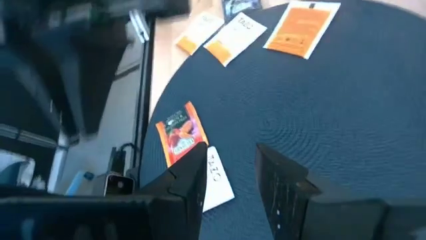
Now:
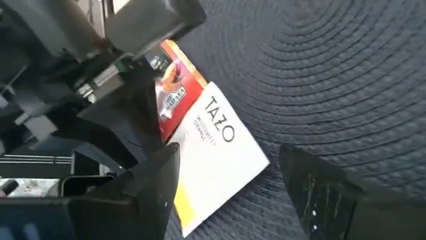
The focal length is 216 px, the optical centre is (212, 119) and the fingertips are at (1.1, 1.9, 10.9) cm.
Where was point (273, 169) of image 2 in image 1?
[236, 200]
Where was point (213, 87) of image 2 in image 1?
[214, 149]
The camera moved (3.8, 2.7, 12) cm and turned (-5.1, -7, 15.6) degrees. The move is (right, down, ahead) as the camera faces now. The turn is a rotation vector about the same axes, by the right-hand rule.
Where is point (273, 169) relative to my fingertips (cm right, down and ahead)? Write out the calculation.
In image 1: (236, 200)
Lens distortion: small
With the camera's turn undone = (236, 200) rotated by (5.1, 7, -15.6) degrees = (280, 168)
Shift in x = 280 − 273 = 7 px, too small to triangulate
Depth ≈ 10.9 cm
Right of the camera = (x − centre x) × depth ÷ focal length = (273 − 212) × 10.9 ÷ 216 = 3.1 cm
Down from the camera = (y − centre y) × depth ÷ focal length = (169 − 119) × 10.9 ÷ 216 = 2.5 cm
Offset = (right, down, depth) − fingertips = (3.1, 2.5, 10.9) − (1.1, 1.9, 10.9) = (2.0, 0.6, 0.0) cm
Is that point where the fingertips would close? maybe
